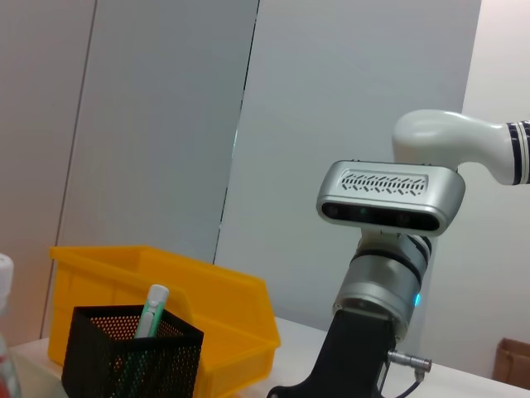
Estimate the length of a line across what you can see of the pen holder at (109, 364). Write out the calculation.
Real span ≈ 9.6 cm
Opposite edges: (66, 351), (199, 351)
Span in pixels = 199 - 66 = 133 px
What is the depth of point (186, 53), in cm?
76.8
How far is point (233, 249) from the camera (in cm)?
96.0
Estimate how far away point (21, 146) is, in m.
0.526
